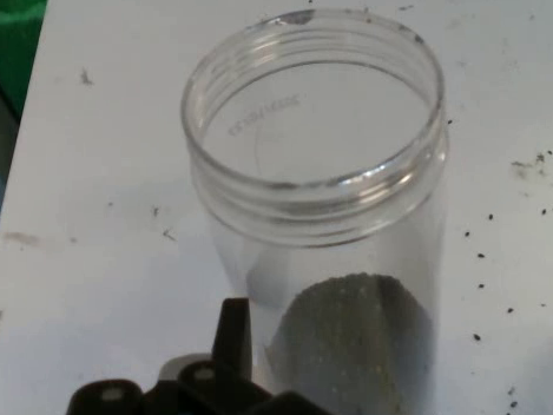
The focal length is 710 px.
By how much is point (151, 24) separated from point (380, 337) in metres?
0.354

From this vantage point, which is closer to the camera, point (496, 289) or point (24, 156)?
point (496, 289)

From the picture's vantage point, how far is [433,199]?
354 mm

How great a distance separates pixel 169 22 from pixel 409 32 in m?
0.165

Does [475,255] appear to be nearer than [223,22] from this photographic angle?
Yes

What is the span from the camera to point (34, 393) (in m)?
0.330

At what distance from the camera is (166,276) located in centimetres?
35.9

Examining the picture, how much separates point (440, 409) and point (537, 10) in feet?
0.879

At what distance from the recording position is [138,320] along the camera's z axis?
1.135 ft

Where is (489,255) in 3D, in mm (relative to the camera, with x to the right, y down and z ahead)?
(101, 23, 339)

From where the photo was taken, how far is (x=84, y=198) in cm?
40.2

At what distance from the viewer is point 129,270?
1.199 ft

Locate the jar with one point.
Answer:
(321, 231)

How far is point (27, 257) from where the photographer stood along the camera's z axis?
0.381m

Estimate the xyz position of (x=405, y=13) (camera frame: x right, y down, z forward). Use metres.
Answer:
(0.083, -0.125, 0.460)

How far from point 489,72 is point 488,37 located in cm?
3.2

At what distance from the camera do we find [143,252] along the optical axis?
1.217ft

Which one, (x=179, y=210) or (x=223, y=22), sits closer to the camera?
(x=179, y=210)
